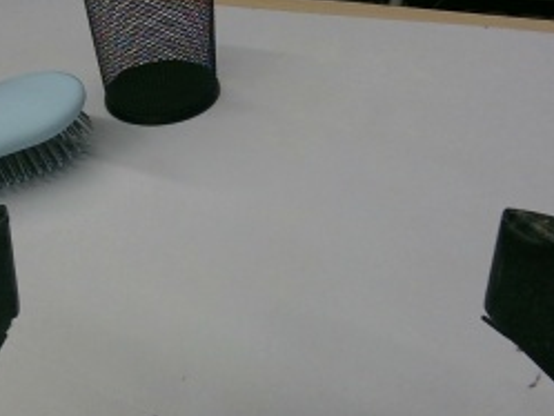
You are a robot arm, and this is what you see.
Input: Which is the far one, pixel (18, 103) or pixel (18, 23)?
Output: Pixel (18, 23).
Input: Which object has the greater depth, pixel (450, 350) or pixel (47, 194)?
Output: Pixel (47, 194).
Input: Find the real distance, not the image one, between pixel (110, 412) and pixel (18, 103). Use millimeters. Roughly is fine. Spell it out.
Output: One hundred seventy-five millimetres.
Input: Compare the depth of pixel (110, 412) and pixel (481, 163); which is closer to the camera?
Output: Pixel (110, 412).
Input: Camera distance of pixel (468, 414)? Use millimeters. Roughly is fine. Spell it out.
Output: One hundred seventy-nine millimetres.
